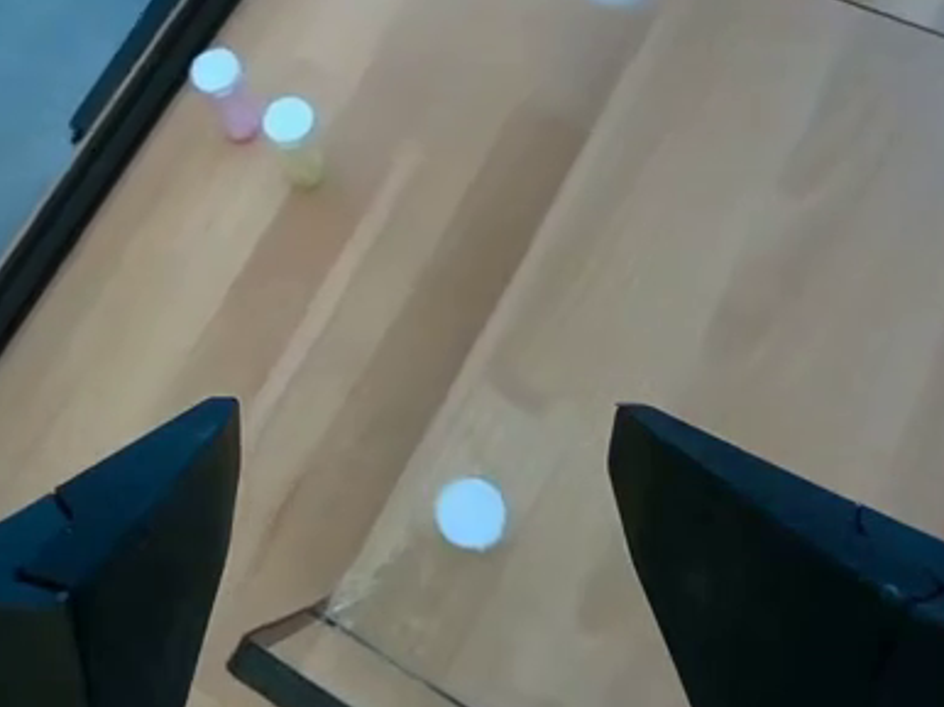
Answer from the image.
Give the fingertip-relative position of the yellowish bottle at 287,116, gripper frame.
a) right by 4.8 cm; up by 0.7 cm; forward by 32.9 cm
b) left by 4.8 cm; up by 0.7 cm; forward by 32.9 cm
Answer: b
